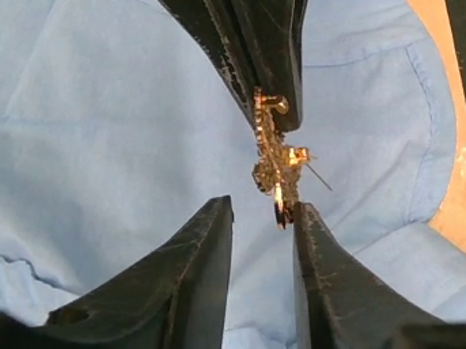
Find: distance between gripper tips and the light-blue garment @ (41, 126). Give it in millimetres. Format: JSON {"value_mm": 219}
